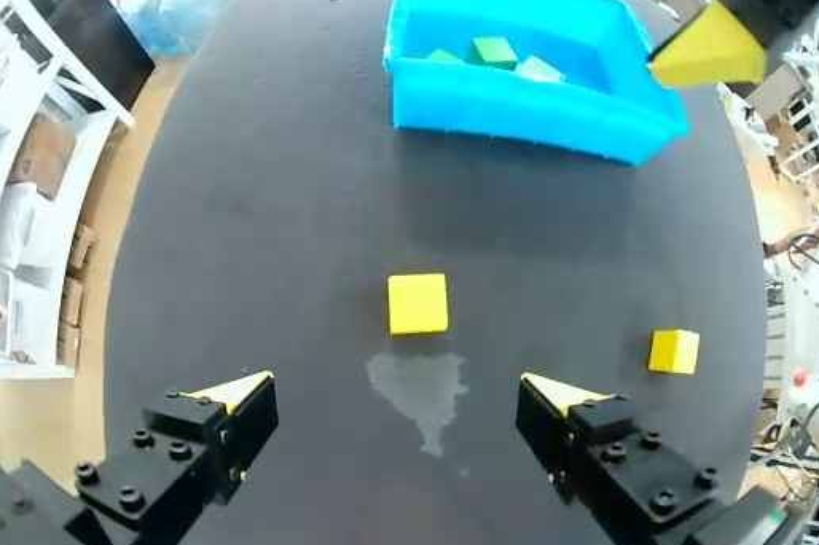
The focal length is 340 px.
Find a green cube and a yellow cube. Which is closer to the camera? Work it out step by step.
Green cube: pixel (493, 51), depth ≈ 21.3 cm
Yellow cube: pixel (418, 297), depth ≈ 17.9 cm
Compare the depths: 17.9 < 21.3
Closer: yellow cube
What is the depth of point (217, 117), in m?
0.238
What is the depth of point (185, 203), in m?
0.220
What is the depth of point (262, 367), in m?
0.195
